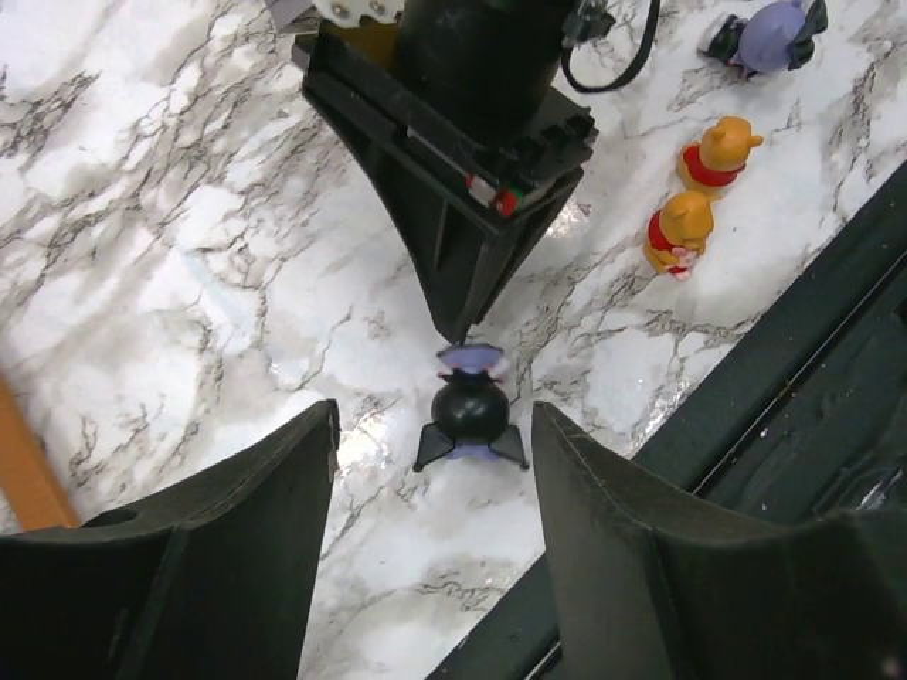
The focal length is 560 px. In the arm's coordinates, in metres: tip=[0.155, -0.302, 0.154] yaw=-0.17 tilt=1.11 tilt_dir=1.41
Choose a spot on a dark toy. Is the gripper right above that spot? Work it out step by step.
Dark toy: at (471, 410)
Where the gripper would land: (448, 442)
Gap right in the image ≈ 0.011 m
Gap up in the image ≈ 0.014 m
Image right, in the arm's axes = (cos(yaw), sin(yaw)) = (cos(-0.17), sin(-0.17)) = (0.986, -0.169)
Image up, in the arm's axes = (-sin(yaw), cos(yaw)) = (0.169, 0.986)
Move = gap right × image right + gap up × image up = 0.011 × (0.986, -0.169) + 0.014 × (0.169, 0.986) = (0.013, 0.012) m
New position = tip + move = (0.155, -0.302) + (0.013, 0.012) = (0.168, -0.290) m
Length of the move = √(0.013² + 0.012²) = 0.018 m
Lined up (within 0.02 m)? 0.018 < 0.02, so yes
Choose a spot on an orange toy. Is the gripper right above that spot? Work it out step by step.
Orange toy: at (710, 163)
Where the gripper would land: (448, 442)
Gap right in the image ≈ 0.132 m
Gap up in the image ≈ 0.136 m
Image right, in the arm's axes = (cos(yaw), sin(yaw)) = (cos(-0.17), sin(-0.17)) = (0.986, -0.169)
Image up, in the arm's axes = (-sin(yaw), cos(yaw)) = (0.169, 0.986)
Move = gap right × image right + gap up × image up = 0.132 × (0.986, -0.169) + 0.136 × (0.169, 0.986) = (0.153, 0.112) m
New position = tip + move = (0.155, -0.302) + (0.153, 0.112) = (0.308, -0.190) m
Length of the move = √(0.153² + 0.112²) = 0.190 m
Lined up (within 0.02 m)? 0.190 ≥ 0.02, so no
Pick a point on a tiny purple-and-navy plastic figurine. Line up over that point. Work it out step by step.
Tiny purple-and-navy plastic figurine: at (770, 43)
Where the gripper would land: (448, 442)
Gap right in the image ≈ 0.170 m
Gap up in the image ≈ 0.205 m
Image right, in the arm's axes = (cos(yaw), sin(yaw)) = (cos(-0.17), sin(-0.17)) = (0.986, -0.169)
Image up, in the arm's axes = (-sin(yaw), cos(yaw)) = (0.169, 0.986)
Move = gap right × image right + gap up × image up = 0.170 × (0.986, -0.169) + 0.205 × (0.169, 0.986) = (0.202, 0.173) m
New position = tip + move = (0.155, -0.302) + (0.202, 0.173) = (0.357, -0.129) m
Length of the move = √(0.202² + 0.173²) = 0.266 m
Lined up to begin with (within 0.02 m)? 0.266 ≥ 0.02, so no
